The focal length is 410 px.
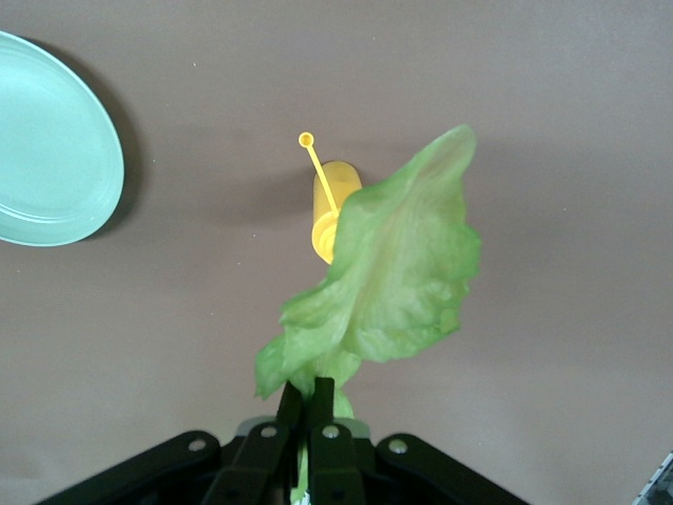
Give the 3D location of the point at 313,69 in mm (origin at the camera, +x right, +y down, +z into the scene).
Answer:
(-23, -171, 376)

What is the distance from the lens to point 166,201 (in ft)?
1.402

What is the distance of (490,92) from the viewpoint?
1.282 feet

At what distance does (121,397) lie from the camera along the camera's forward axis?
550 millimetres

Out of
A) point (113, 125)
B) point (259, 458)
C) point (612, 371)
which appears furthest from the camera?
point (612, 371)

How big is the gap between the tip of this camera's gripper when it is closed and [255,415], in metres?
0.477

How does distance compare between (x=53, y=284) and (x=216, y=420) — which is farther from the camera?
(x=216, y=420)

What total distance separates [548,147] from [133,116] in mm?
416

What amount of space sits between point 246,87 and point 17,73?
201 millimetres

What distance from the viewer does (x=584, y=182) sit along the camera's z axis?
437 millimetres

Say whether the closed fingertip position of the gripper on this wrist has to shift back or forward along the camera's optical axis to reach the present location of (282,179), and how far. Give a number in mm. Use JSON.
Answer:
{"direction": "forward", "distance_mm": 258}

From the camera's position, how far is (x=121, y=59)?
14.34 inches

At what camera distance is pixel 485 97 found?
393mm

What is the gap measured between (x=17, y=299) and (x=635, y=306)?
76.3 centimetres

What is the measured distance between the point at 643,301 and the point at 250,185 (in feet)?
1.666

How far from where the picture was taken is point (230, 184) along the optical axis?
0.422m

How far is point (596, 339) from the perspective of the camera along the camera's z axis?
54.3 centimetres

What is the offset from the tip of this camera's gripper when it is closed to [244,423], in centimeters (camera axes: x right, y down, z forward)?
(-2.0, -0.5, -3.1)

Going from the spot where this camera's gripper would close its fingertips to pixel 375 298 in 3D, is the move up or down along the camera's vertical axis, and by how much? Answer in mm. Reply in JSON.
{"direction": "up", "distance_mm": 45}

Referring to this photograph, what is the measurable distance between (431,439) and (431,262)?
0.565 metres

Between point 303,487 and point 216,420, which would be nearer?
point 303,487

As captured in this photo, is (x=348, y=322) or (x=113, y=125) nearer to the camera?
(x=348, y=322)

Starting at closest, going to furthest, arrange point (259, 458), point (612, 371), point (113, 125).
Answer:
point (259, 458)
point (113, 125)
point (612, 371)

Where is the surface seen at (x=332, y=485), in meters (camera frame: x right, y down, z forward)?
(-0.001, 0.051, 0.089)

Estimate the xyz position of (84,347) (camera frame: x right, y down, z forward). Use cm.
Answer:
(-32.2, 11.8, 51.0)

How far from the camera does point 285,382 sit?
0.490 ft

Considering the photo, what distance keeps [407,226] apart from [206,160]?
0.325 meters
